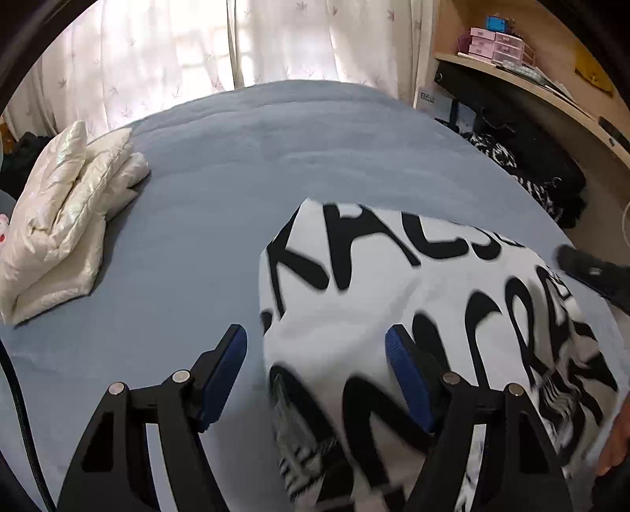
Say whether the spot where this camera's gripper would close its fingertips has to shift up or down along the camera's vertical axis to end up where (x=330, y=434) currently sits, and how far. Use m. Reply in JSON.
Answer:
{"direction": "down", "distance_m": 0.037}

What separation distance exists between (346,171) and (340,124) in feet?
0.66

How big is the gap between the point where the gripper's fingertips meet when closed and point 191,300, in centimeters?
11.6

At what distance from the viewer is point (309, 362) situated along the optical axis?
0.10 m

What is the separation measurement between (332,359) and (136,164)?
1.354ft

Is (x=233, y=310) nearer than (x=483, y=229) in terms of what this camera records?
Yes

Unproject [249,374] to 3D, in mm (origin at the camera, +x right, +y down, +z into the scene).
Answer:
(-44, 73, 149)

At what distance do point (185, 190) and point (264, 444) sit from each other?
0.31 meters

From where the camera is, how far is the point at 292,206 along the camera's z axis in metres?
0.26

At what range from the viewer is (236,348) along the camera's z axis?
0.10 m

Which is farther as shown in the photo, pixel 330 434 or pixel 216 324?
pixel 216 324

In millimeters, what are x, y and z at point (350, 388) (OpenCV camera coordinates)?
(16, 54, 97)

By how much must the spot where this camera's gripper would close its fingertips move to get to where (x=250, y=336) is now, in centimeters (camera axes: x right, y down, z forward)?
(-4.6, 1.6, 3.7)

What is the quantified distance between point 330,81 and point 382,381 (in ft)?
3.37

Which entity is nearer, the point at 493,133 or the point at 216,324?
the point at 216,324

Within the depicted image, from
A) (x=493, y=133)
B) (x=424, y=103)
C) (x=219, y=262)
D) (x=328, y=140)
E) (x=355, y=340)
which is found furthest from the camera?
(x=424, y=103)

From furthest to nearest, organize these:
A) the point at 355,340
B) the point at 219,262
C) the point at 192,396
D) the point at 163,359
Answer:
the point at 219,262
the point at 163,359
the point at 355,340
the point at 192,396

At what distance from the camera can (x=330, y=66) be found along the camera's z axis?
801 millimetres

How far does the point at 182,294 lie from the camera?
7.37 inches

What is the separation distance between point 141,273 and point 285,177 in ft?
0.68

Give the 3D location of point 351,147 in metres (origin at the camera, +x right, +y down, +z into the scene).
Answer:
(0.061, -0.195, 0.360)

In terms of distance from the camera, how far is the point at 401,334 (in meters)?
0.10

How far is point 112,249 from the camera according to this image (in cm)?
21.9

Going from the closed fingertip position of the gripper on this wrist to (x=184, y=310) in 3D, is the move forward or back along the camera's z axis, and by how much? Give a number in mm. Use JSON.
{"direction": "forward", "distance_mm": 47}

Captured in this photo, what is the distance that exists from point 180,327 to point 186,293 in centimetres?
3.2

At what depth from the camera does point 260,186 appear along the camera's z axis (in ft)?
0.94

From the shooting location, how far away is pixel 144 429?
56 mm
